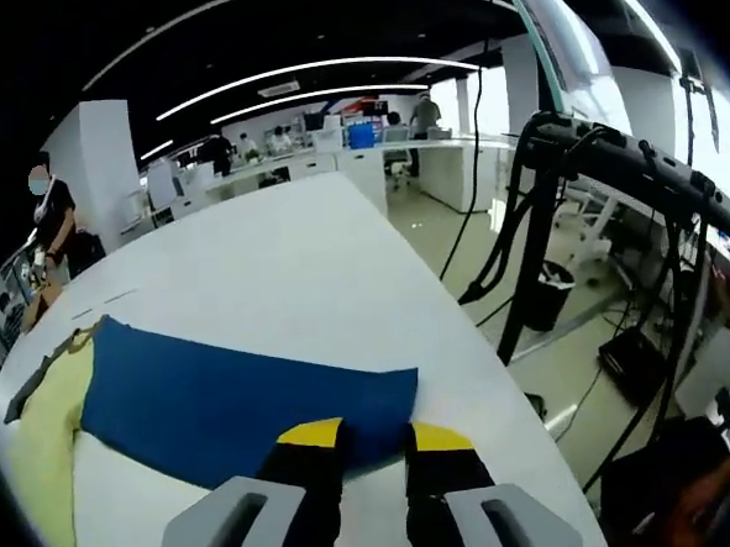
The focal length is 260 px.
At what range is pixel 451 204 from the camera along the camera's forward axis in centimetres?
269.5

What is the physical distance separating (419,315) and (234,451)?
155 millimetres

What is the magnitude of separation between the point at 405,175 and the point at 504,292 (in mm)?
3093

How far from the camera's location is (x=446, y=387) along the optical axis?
13.5cm

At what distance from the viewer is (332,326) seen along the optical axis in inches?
7.64

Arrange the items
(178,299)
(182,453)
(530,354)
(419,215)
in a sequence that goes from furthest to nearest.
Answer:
(419,215) > (530,354) > (178,299) > (182,453)

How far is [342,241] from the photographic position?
1.067 feet

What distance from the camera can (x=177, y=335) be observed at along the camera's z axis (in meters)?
0.203

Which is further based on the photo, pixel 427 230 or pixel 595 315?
pixel 427 230

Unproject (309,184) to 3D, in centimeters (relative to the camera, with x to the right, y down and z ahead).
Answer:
(-16.5, -26.7, 73.8)

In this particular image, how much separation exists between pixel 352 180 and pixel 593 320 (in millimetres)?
2067

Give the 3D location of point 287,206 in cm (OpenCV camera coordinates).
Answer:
(-16.8, -14.7, 54.0)

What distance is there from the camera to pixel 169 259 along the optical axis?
1.350ft

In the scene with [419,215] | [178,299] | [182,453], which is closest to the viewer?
[182,453]

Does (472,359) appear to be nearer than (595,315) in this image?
Yes

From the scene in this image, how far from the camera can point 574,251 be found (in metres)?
1.687

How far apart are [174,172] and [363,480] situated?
2777 millimetres

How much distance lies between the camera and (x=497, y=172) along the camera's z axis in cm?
239.5

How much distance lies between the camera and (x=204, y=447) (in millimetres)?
102

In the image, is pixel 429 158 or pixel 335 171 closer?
pixel 335 171

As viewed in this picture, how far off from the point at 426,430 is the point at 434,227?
7.729 feet

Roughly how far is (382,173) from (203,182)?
163.3cm

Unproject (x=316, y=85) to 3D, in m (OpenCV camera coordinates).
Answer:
(-1.057, -4.143, 4.592)
